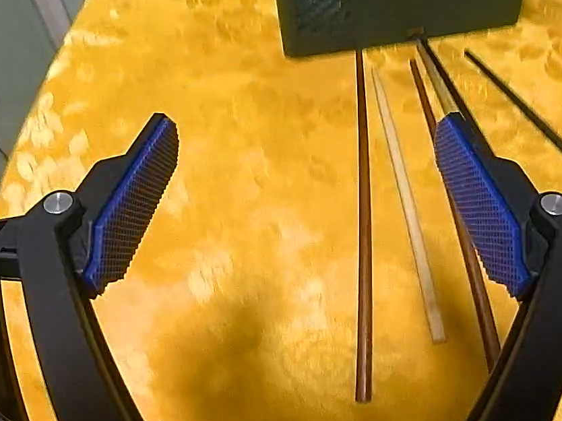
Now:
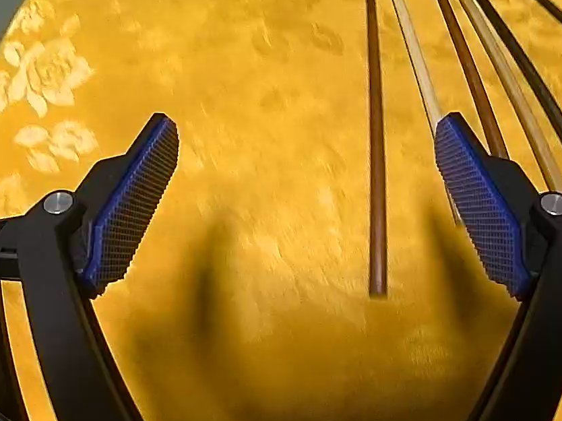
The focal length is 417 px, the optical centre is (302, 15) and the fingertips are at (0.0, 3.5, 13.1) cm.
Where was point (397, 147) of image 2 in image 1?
[384, 275]
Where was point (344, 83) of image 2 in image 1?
[337, 216]
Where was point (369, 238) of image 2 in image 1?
[356, 355]
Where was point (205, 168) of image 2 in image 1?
[213, 295]
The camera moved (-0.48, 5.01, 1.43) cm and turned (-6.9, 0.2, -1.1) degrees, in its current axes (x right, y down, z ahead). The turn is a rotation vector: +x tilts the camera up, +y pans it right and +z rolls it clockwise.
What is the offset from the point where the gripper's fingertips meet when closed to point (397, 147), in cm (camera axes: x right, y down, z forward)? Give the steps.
Same point in image 1: (384, 275)
Lens distortion: too large to triangulate
Depth ≈ 17.5 cm
Right of the camera ≈ 4.2 cm
Down from the camera ≈ 5.9 cm
From the fingertips = (right, down, depth) - fingertips = (4.2, 5.9, 17.5) - (0.0, 3.5, 13.1) = (4.2, 2.4, 4.4) cm
Between the fingers? no
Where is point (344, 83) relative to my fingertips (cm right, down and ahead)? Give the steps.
Same point in image 1: (337, 216)
Lens distortion: too large to triangulate
Depth ≈ 20.5 cm
Right of the camera = (x - centre x) · depth / focal length = (344 - 302) · 20.5 / 417 = 2.1 cm
Down from the camera = (y - centre y) · depth / focal length = (83 - 15) · 20.5 / 417 = 3.3 cm
From the fingertips = (right, down, depth) - fingertips = (2.1, 3.3, 20.5) - (0.0, 3.5, 13.1) = (2.1, -0.2, 7.4) cm
Between the fingers? no
